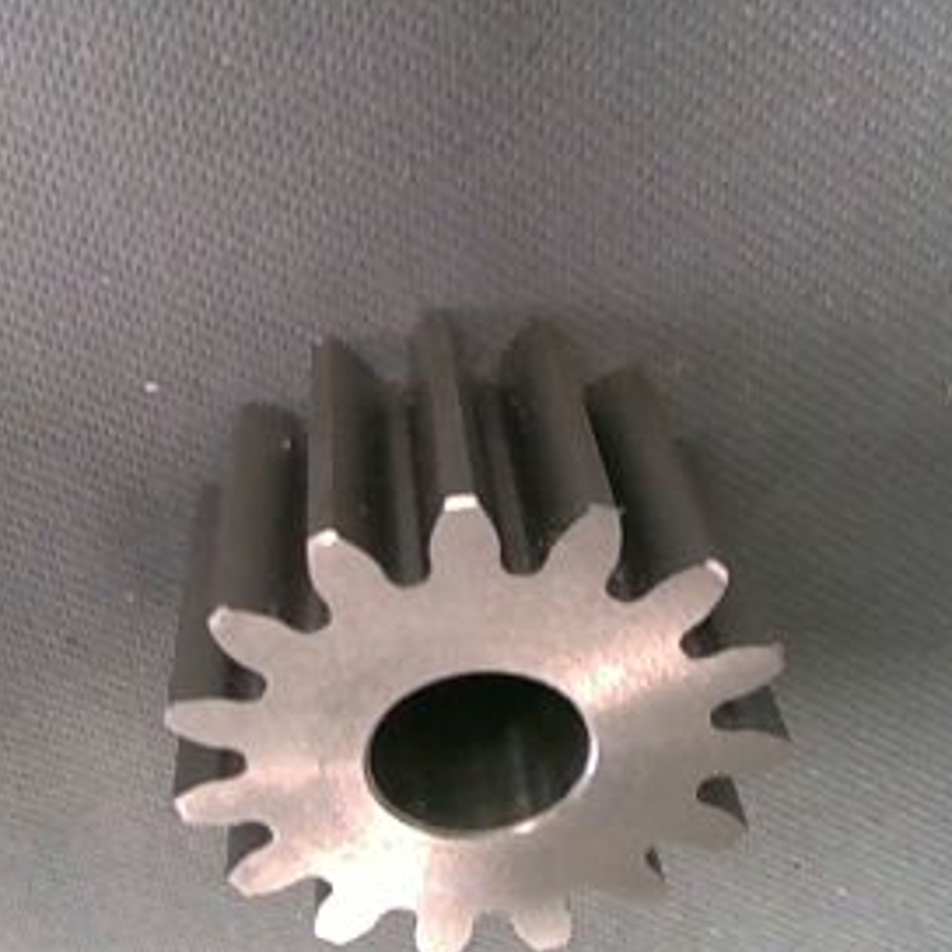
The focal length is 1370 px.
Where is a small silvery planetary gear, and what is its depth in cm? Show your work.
Pixel: (533, 729)
Edges: (437, 319), (494, 915)
Span in the image = √((494 − 437)² + (915 − 319)²) = 599 px
Real span ≈ 4.1 cm
Depth = focal length × real span ÷ span in the image = 1370 × 4.1 ÷ 599 = 9.4 cm
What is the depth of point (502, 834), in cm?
9.1
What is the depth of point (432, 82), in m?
0.090
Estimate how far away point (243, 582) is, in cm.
8.2
